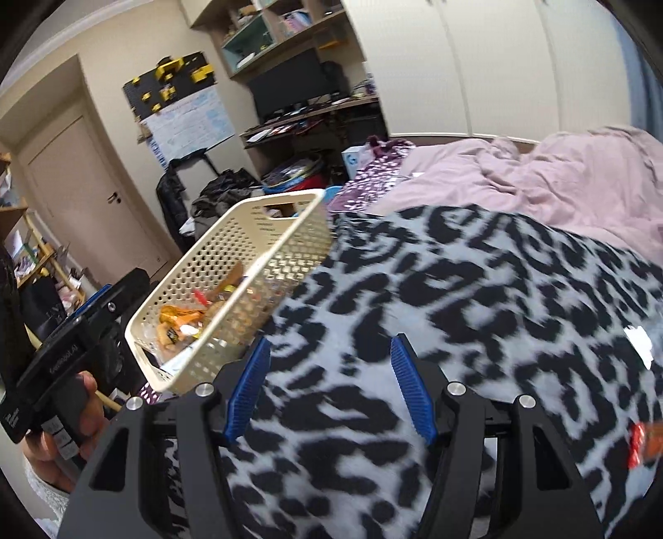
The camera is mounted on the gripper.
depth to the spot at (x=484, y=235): 231mm
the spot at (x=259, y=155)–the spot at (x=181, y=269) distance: 2206mm
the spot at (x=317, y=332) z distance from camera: 216mm
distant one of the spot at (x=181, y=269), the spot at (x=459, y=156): The spot at (x=459, y=156)
